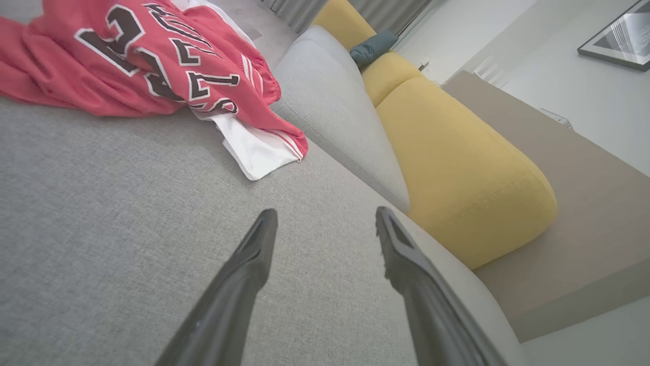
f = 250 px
Under 67 centimeters from the camera, point (520, 147)?
No.
Point (537, 339) vs point (144, 316): is the first one nearer the camera?
No.
Point (548, 145) and point (142, 39): which of them is farther from the lens?
Point (548, 145).
Need depth of point (452, 257) from the camera. In centimeters, please.
64.2 centimeters.
Give the depth of point (80, 225) relative to the camera. In centimeters, please.
14.3 centimeters.
